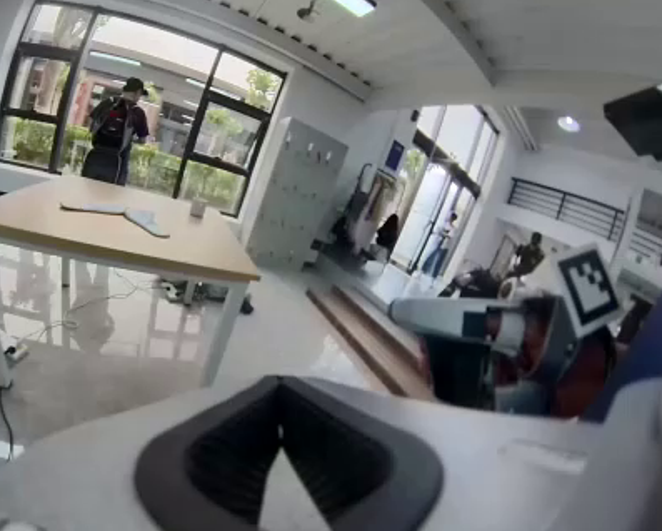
Q1. is the surface at column 346, row 186 closer than 9.1 m to the camera
Options: No | Yes
A1. Yes

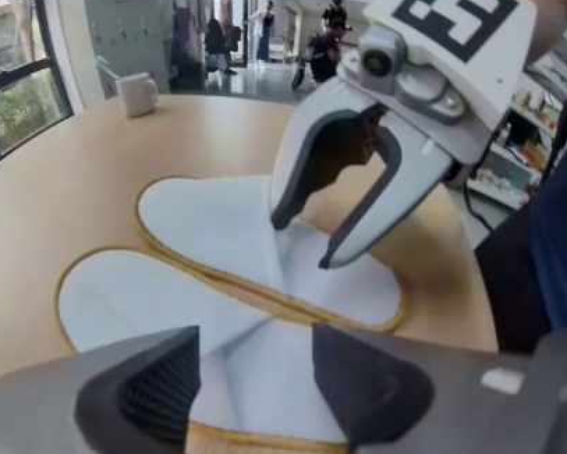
Q2. is the surface at column 290, row 389 closer than 0.16 m to the camera
Options: No | Yes
A2. Yes

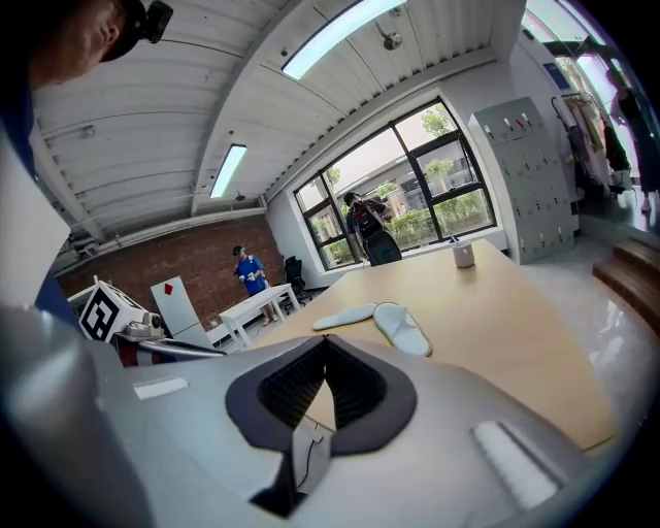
Q3. is the surface at column 246, row 193 closer than 1 m to the camera
Options: Yes | No
A3. No

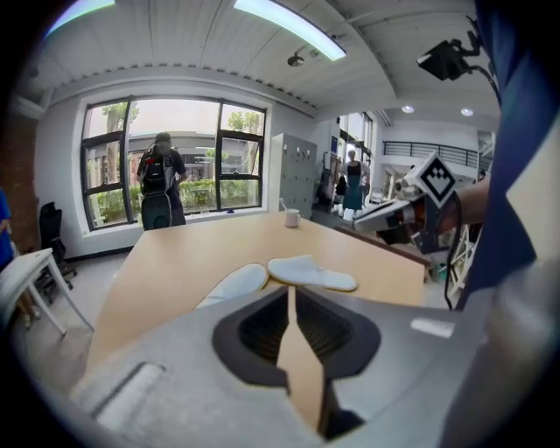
Q4. is the surface at column 334, row 216 closer than 7 m to the camera
Options: No | Yes
A4. Yes

